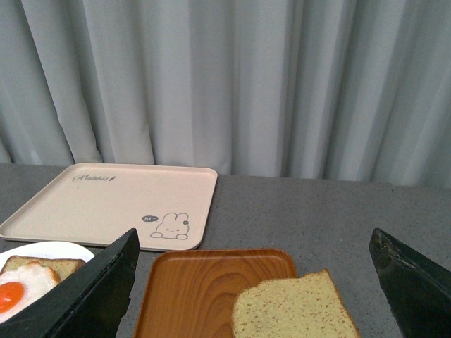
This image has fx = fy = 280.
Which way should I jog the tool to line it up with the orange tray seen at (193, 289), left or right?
left
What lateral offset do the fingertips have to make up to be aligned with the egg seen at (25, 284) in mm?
left: 265
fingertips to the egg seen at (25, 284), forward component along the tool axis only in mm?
160
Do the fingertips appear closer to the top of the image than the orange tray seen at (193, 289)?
yes
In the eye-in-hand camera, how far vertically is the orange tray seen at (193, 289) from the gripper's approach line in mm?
down: 287
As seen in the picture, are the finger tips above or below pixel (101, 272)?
above
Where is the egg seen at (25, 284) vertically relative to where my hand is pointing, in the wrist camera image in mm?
down: 234
